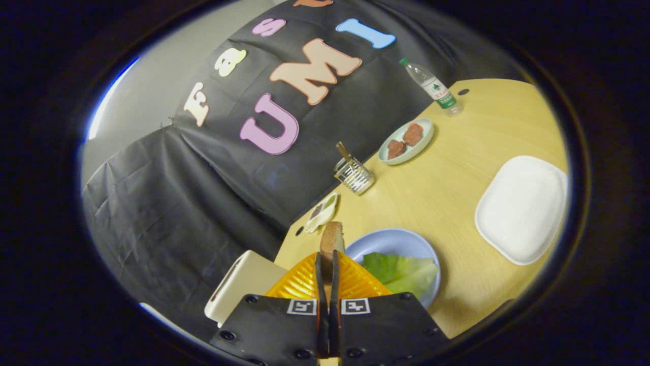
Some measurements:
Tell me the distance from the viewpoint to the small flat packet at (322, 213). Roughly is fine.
about 60 centimetres

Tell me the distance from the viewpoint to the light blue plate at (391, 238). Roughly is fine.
about 24 centimetres

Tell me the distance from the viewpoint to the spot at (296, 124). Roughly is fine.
about 76 centimetres

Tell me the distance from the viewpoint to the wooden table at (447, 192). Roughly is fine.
about 23 centimetres

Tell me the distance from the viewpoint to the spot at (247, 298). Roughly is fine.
about 6 centimetres

